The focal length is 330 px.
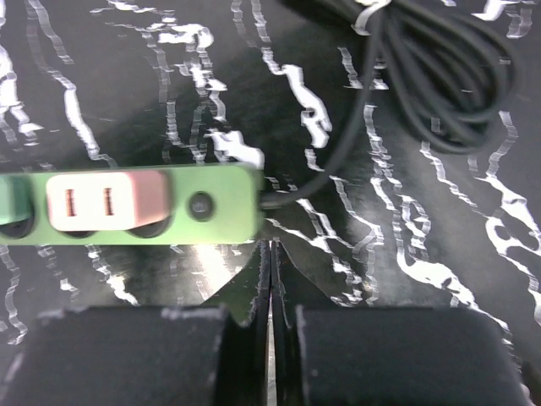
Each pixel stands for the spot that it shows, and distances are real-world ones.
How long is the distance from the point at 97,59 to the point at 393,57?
182 millimetres

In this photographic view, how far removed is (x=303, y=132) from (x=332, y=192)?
4.1cm

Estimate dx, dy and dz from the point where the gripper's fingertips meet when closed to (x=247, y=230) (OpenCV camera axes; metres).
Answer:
(-0.013, -0.006, 0.038)

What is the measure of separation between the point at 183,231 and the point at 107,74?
116 mm

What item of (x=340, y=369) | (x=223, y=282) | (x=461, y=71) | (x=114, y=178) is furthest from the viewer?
(x=223, y=282)

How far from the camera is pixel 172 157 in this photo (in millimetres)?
216

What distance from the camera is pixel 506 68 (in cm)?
18.0

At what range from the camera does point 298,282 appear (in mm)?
96

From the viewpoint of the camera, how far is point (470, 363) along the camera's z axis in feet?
0.100

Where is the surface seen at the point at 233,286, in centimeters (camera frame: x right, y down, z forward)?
(-1.1, 2.3, 9.4)

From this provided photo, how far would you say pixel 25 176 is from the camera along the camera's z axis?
0.198 meters

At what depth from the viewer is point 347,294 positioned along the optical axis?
216 millimetres

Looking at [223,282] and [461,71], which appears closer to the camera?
[461,71]

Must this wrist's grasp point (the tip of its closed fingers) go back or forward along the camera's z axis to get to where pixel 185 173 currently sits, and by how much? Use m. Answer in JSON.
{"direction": "forward", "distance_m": 0.037}

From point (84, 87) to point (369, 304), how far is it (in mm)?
236

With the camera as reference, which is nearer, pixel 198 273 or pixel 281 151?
pixel 281 151

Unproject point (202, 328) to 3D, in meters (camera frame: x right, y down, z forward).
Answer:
(-0.007, 0.012, 0.033)

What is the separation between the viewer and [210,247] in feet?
0.733

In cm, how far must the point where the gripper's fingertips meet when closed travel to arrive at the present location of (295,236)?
6.7

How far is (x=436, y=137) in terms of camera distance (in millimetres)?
187

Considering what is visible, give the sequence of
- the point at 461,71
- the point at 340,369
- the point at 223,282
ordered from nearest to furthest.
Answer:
the point at 340,369, the point at 461,71, the point at 223,282

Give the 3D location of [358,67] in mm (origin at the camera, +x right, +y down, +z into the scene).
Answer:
(50, -81, 192)

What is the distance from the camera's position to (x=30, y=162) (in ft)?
0.756

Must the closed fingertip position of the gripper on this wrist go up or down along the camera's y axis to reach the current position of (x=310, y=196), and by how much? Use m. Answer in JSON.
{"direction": "up", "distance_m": 0.026}

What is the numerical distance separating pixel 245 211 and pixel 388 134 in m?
0.096

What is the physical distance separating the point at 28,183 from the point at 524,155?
0.963 feet

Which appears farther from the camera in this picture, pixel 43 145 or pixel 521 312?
pixel 43 145
